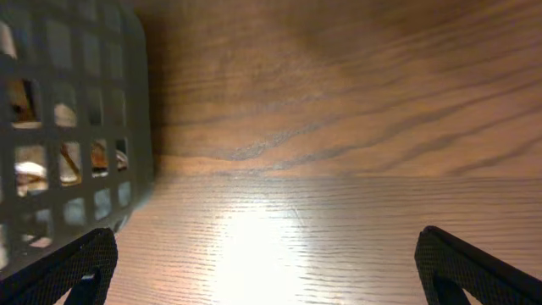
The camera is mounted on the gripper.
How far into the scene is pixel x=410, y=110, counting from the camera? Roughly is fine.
Roughly 0.20 m.

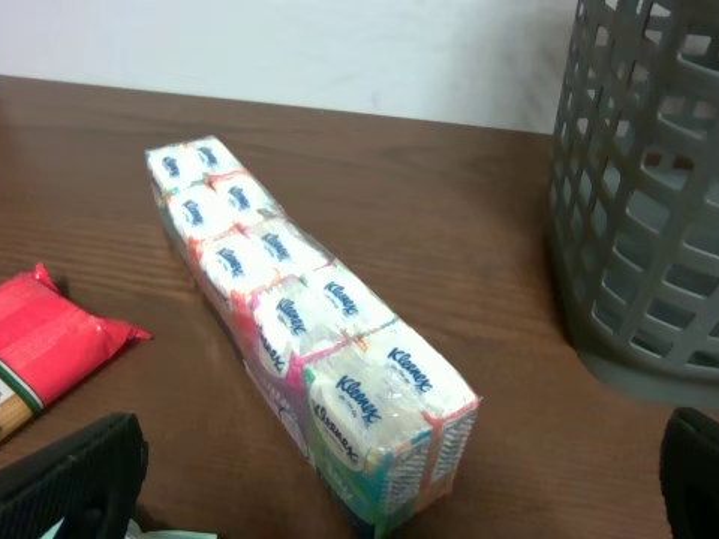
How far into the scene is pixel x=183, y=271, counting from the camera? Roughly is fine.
Roughly 0.35 m.

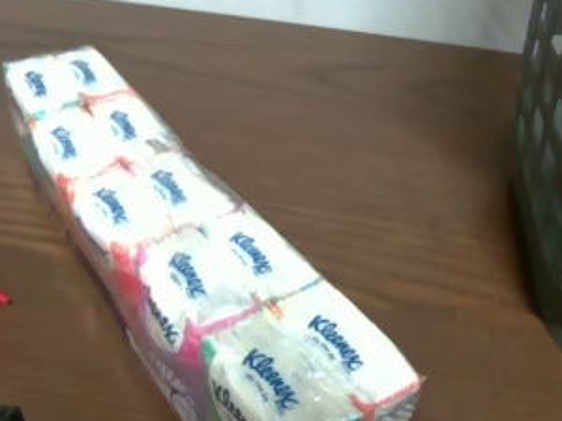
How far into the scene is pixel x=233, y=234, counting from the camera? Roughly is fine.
Roughly 0.24 m.

